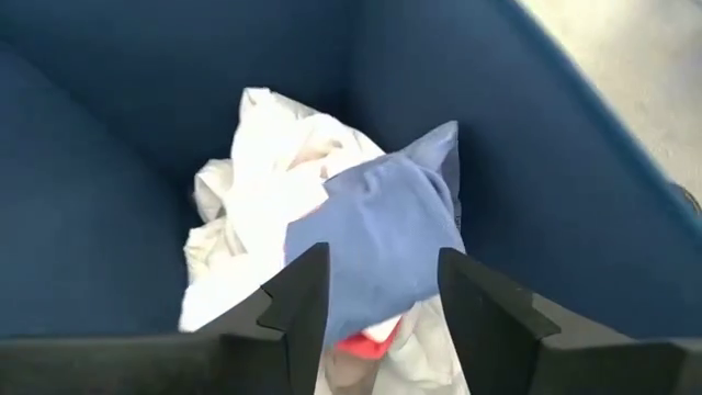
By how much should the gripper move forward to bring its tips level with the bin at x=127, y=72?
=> 17.1cm
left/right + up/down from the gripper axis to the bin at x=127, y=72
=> 17.1cm left, then 5.2cm up
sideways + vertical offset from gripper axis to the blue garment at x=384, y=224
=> 0.7cm right, then 2.5cm down
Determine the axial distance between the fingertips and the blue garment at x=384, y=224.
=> 8.1cm
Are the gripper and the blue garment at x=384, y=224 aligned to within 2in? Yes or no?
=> yes
